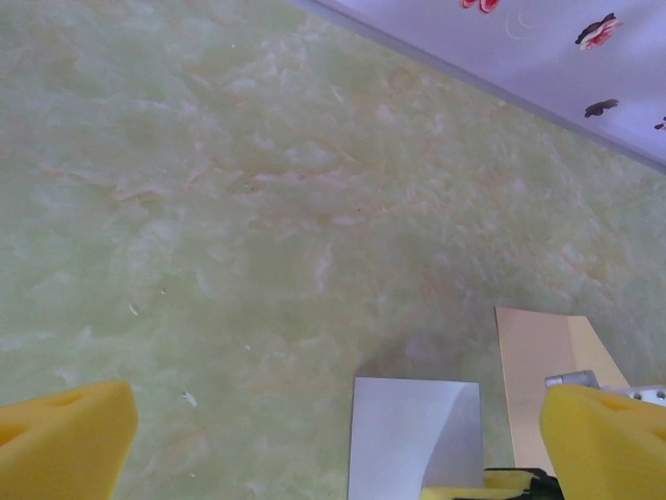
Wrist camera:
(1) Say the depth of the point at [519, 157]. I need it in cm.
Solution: ~47.9 centimetres
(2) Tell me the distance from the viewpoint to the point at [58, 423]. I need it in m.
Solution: ~0.071 metres
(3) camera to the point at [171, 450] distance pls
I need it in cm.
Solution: ~22.9 centimetres
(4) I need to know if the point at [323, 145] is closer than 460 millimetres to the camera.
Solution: yes
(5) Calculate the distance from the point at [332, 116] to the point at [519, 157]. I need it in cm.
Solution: ~25.0 centimetres
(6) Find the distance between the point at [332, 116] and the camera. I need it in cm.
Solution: ~36.1 centimetres
